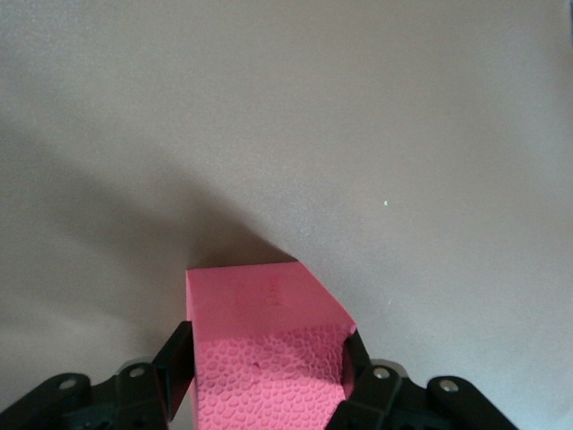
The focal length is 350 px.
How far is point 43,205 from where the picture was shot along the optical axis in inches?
5.48

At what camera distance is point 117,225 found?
0.151 m

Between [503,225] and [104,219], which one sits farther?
[503,225]

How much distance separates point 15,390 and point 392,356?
20.9 cm

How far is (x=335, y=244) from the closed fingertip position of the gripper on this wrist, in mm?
67

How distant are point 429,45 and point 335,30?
56 mm

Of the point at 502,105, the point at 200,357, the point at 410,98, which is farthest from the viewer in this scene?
the point at 502,105

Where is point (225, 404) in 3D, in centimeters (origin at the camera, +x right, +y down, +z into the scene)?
(-2.3, 6.6, 12.3)

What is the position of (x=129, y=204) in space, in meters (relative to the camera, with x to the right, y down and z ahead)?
(-0.070, -0.006, 0.151)

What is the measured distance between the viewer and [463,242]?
0.751 feet

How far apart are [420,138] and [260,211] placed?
0.100 metres

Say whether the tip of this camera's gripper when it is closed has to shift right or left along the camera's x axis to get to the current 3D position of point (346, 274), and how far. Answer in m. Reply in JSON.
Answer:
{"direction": "right", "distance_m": 0.043}

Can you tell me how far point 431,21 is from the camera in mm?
179

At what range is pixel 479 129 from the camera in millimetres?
209

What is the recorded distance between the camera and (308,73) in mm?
163

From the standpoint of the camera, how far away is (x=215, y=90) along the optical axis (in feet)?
0.494

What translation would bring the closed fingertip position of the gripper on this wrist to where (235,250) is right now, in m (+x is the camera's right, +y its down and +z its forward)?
(-0.017, -0.046, 0.009)

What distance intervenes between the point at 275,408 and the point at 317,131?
124 millimetres

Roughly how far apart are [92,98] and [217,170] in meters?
0.056

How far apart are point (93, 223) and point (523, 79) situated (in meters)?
0.251

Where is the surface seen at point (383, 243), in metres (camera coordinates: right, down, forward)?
(0.056, 0.014, 0.206)

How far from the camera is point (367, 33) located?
168 mm

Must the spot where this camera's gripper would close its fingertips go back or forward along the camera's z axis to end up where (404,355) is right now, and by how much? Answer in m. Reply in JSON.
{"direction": "forward", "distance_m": 0.074}

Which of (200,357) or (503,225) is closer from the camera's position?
(200,357)

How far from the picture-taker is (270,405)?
0.129 metres

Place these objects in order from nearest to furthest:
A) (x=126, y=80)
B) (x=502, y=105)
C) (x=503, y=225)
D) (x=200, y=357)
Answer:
(x=200, y=357) → (x=126, y=80) → (x=502, y=105) → (x=503, y=225)

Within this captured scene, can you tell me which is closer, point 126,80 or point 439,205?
point 126,80
